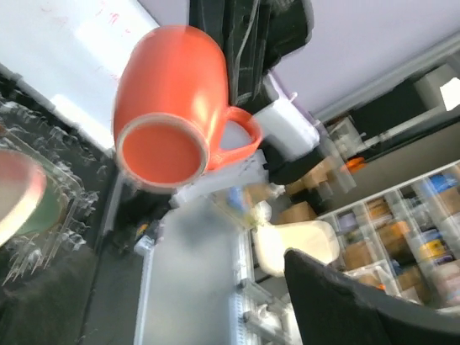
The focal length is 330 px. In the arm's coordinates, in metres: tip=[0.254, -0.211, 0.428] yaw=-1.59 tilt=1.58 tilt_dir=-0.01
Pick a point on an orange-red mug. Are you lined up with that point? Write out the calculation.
Orange-red mug: pixel (172, 113)
Spot straight below the gripper: left of the image
Gap right in the image ≈ -0.021 m, after correcting for the viewing angle (in raw pixels, the point is right of the landing spot)
Gap up in the image ≈ 0.078 m
Image right, in the arm's axes = (cos(yaw), sin(yaw)) = (cos(-1.59), sin(-1.59)) = (-0.019, -1.000)
Image up, in the arm's axes = (-sin(yaw), cos(yaw)) = (1.000, -0.019)
Move = gap right * image right + gap up * image up = -0.021 * (-0.019, -1.000) + 0.078 * (1.000, -0.019) = (0.078, 0.020) m
Goal = tip + move = (0.254, -0.211) + (0.078, 0.020) = (0.332, -0.191) m
Distance to move = sqrt(0.078^2 + 0.020^2) = 0.081 m
Lined up (within 0.02 m)? 0.081 >= 0.02, so no
